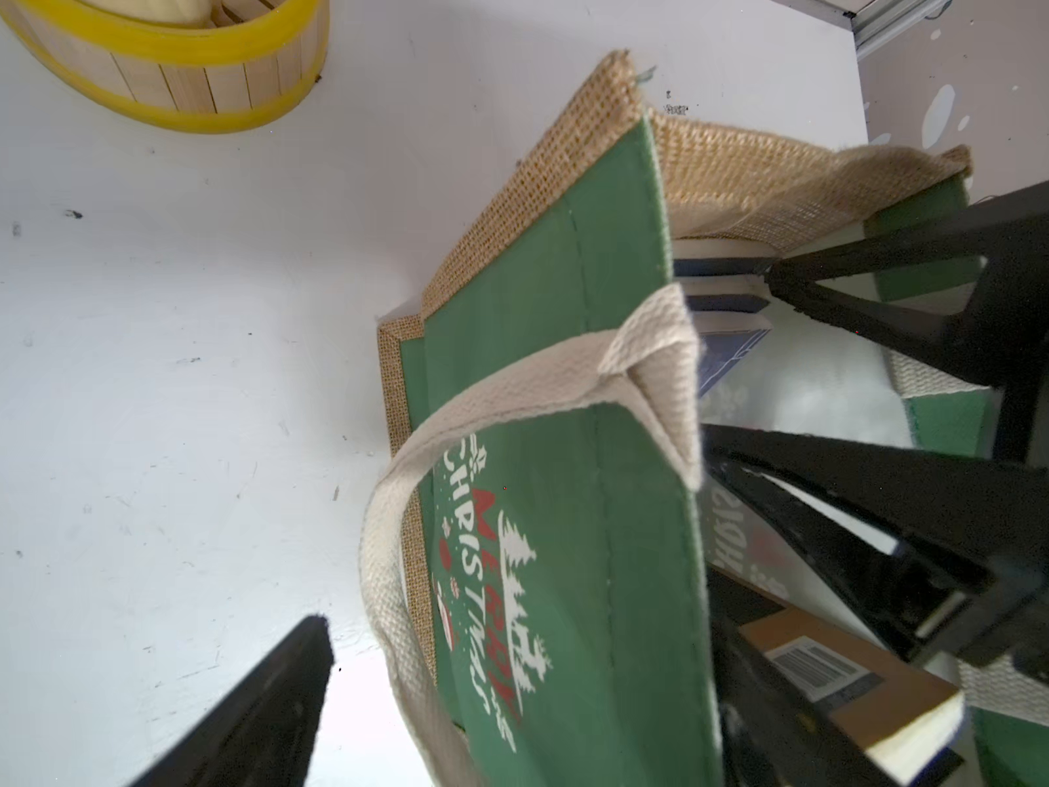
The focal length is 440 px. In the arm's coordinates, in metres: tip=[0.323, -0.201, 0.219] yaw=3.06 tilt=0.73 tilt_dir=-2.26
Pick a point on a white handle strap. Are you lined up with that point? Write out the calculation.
White handle strap: pixel (632, 367)
Spot straight below the gripper: (362, 507)
Offset right in the picture: about 0.015 m
Offset up in the picture: about 0.052 m
Picture right, in the arm's axes = (cos(yaw), sin(yaw)) = (cos(3.06), sin(3.06)) = (-0.997, 0.082)
Picture up, in the arm's axes = (-sin(yaw), cos(yaw)) = (-0.082, -0.997)
Move = offset right * picture right + offset up * picture up = 0.015 * (-0.997, 0.082) + 0.052 * (-0.082, -0.997) = (-0.019, -0.051) m
New position = tip + move = (0.323, -0.201) + (-0.019, -0.051) = (0.304, -0.252) m
Distance to move = sqrt((-0.019)^2 + (-0.051)^2) = 0.054 m
Lined up (within 0.02 m)? 0.054 >= 0.02, so no
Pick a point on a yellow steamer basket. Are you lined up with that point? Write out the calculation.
Yellow steamer basket: pixel (212, 80)
Spot straight below the gripper: (362, 507)
Offset right in the picture: about -0.085 m
Offset up in the picture: about 0.210 m
Picture right, in the arm's axes = (cos(yaw), sin(yaw)) = (cos(3.06), sin(3.06)) = (-0.997, 0.082)
Picture up, in the arm's axes = (-sin(yaw), cos(yaw)) = (-0.082, -0.997)
Move = offset right * picture right + offset up * picture up = -0.085 * (-0.997, 0.082) + 0.210 * (-0.082, -0.997) = (0.068, -0.216) m
New position = tip + move = (0.323, -0.201) + (0.068, -0.216) = (0.391, -0.417) m
Distance to move = sqrt(0.068^2 + (-0.216)^2) = 0.226 m
Lined up (within 0.02 m)? 0.226 >= 0.02, so no
